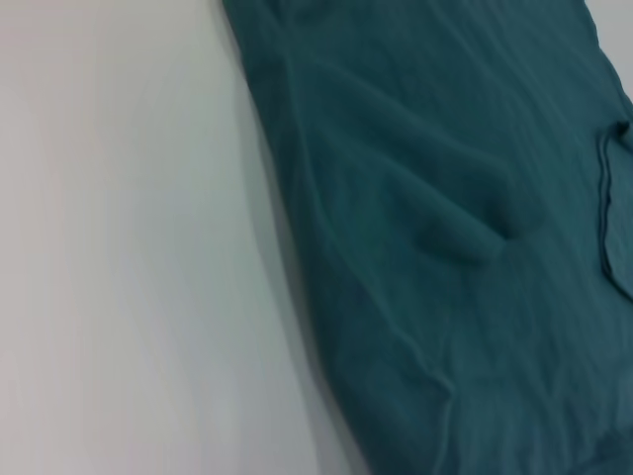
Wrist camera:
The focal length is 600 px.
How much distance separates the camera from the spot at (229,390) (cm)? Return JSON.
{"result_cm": 22.3}
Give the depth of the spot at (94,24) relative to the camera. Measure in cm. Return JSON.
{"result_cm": 25.3}
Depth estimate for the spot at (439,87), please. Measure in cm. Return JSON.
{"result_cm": 39.4}
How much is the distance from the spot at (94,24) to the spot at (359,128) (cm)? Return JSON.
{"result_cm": 13.5}
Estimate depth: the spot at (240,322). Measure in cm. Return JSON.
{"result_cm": 23.5}
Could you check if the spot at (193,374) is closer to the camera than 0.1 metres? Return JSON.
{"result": false}
